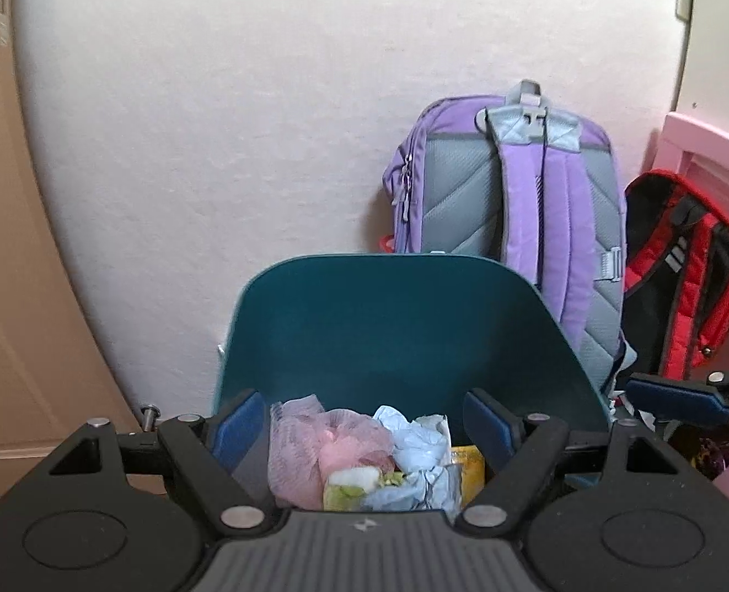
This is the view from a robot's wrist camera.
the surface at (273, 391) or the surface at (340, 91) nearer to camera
the surface at (273, 391)
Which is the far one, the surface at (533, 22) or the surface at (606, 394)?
the surface at (606, 394)
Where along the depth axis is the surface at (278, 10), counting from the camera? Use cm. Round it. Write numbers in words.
forty-one centimetres
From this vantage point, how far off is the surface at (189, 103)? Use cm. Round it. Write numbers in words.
forty-six centimetres
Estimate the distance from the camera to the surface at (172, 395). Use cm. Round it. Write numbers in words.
seventy-nine centimetres
